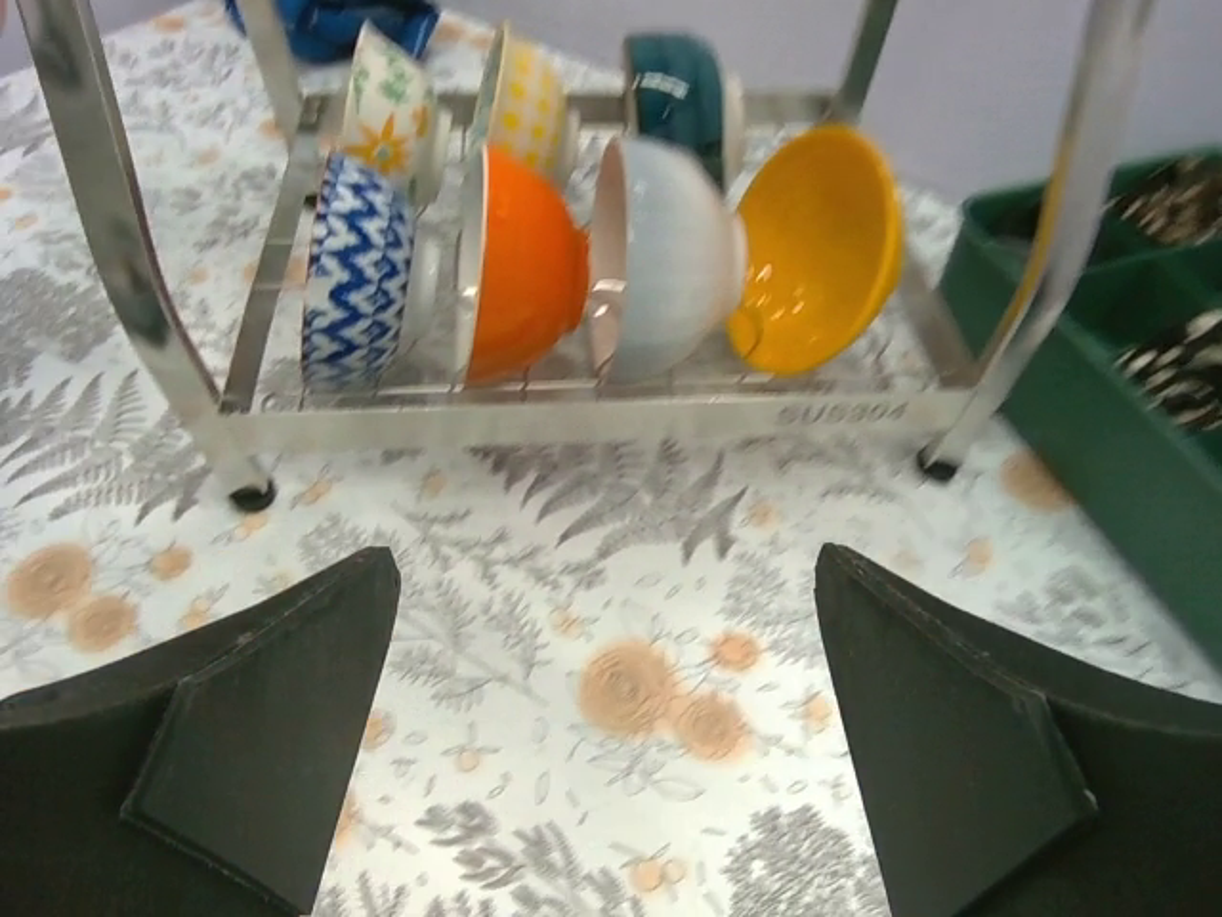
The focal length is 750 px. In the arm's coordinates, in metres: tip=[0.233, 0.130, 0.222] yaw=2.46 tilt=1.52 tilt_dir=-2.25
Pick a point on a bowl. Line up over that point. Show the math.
Bowl: pixel (821, 205)
Where the gripper would land: (591, 812)
Offset right in the image ≈ 0.112 m
Offset up in the image ≈ 0.267 m
Image right, in the arm's axes = (cos(yaw), sin(yaw)) = (cos(2.46), sin(2.46)) = (-0.777, 0.630)
Image up, in the arm's axes = (-sin(yaw), cos(yaw)) = (-0.630, -0.777)
Move = offset right · image right + offset up · image up = 0.112 · (-0.777, 0.630) + 0.267 · (-0.630, -0.777) = (-0.255, -0.137) m
Target = tip + move = (0.233, 0.130) + (-0.255, -0.137) = (-0.022, -0.007) m
Length of the move = √((-0.255)² + (-0.137)²) = 0.289 m
Lined up already (within 0.02 m)? 0.289 ≥ 0.02, so no
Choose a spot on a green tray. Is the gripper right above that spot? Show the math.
Green tray: pixel (1142, 476)
Where the gripper would land: (591, 812)
Offset right in the image ≈ 0.267 m
Offset up in the image ≈ 0.143 m
Image right, in the arm's axes = (cos(yaw), sin(yaw)) = (cos(2.46), sin(2.46)) = (-0.777, 0.630)
Image up, in the arm's axes = (-sin(yaw), cos(yaw)) = (-0.630, -0.777)
Move = offset right · image right + offset up · image up = 0.267 · (-0.777, 0.630) + 0.143 · (-0.630, -0.777) = (-0.298, 0.057) m
Target = tip + move = (0.233, 0.130) + (-0.298, 0.057) = (-0.065, 0.187) m
Length of the move = √((-0.298)² + 0.057²) = 0.303 m
Lined up (within 0.02 m)? 0.303 ≥ 0.02, so no
